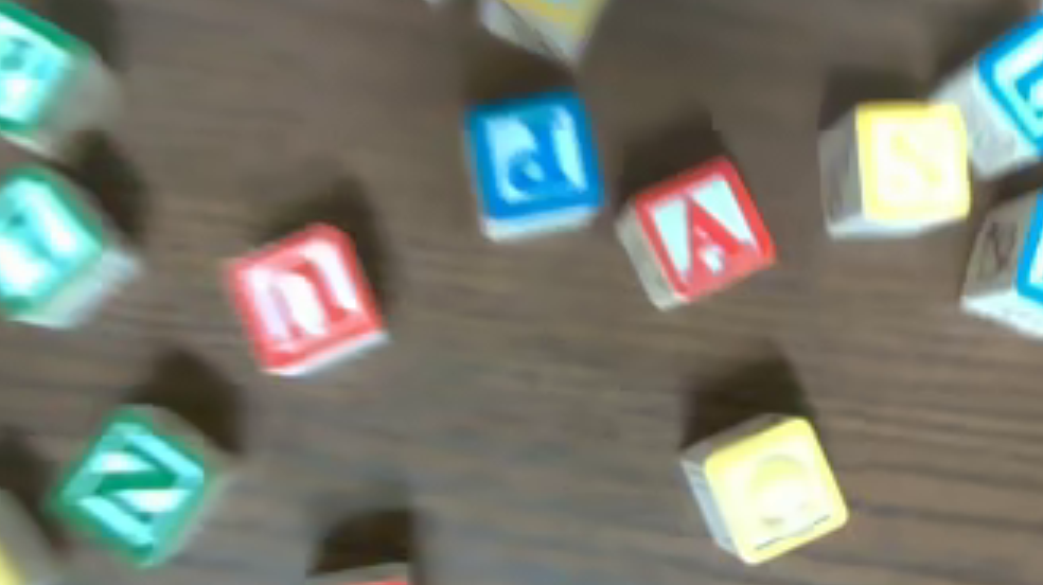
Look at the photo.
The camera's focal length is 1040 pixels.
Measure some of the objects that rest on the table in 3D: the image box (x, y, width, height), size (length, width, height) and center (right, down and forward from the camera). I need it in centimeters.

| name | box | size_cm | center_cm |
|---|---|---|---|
| yellow letter cube | [680, 416, 169, 150] | [3.3, 3.3, 3.0] | [6.3, 5.2, 28.0] |
| blue letter cube | [467, 89, 137, 153] | [3.4, 3.2, 3.0] | [0.2, -3.3, 28.5] |
| red letter cube | [617, 156, 159, 152] | [3.2, 3.1, 3.0] | [4.5, -1.4, 28.6] |
| yellow letter cube | [820, 102, 150, 136] | [3.2, 3.2, 3.1] | [10.3, -3.2, 29.2] |

